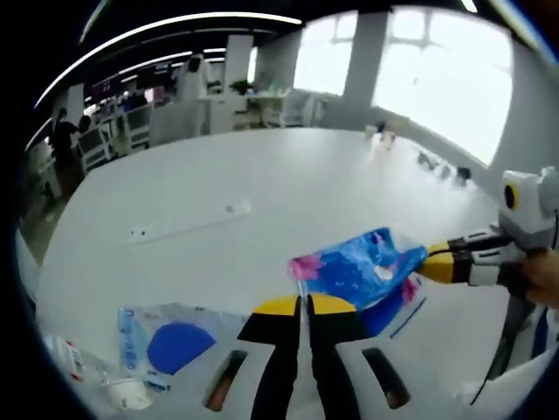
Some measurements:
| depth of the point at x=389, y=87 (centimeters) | 175.7 |
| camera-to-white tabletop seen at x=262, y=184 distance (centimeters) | 45.4 |
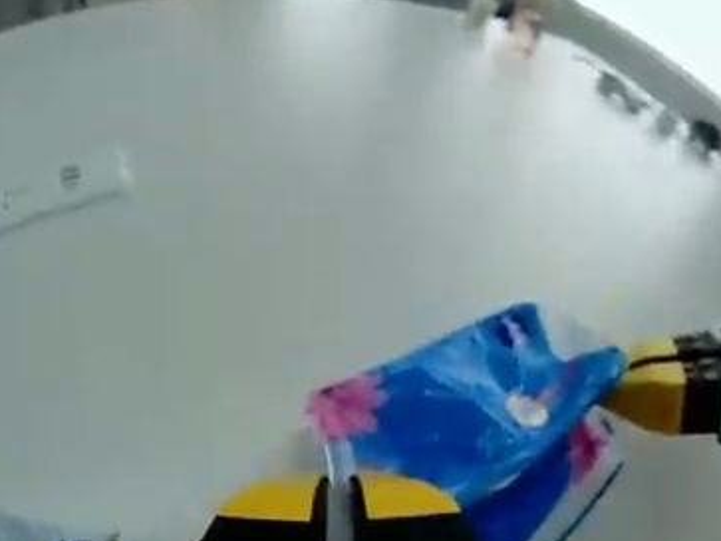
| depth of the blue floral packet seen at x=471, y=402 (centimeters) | 15.4 |
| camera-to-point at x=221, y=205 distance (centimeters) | 24.4 |
